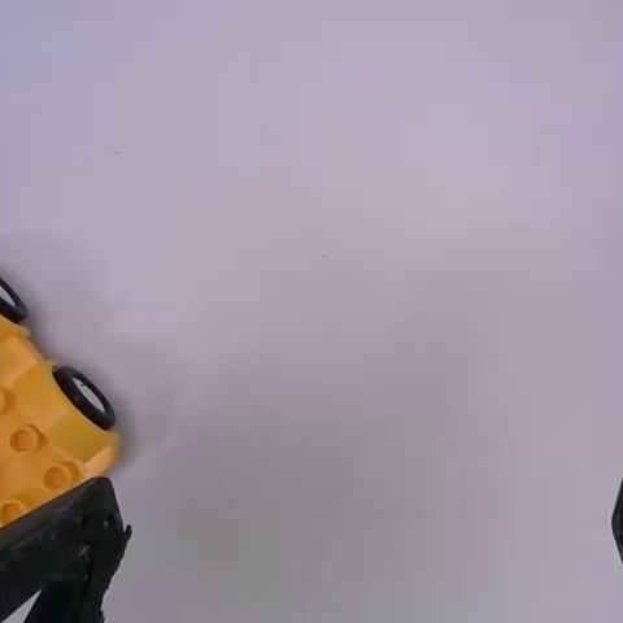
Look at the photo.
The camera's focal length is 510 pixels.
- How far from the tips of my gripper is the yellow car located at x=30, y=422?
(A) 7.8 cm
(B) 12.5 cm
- B
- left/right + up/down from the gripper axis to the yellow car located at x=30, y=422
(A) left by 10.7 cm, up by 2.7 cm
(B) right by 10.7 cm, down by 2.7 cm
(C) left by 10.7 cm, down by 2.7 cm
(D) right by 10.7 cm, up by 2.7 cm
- C
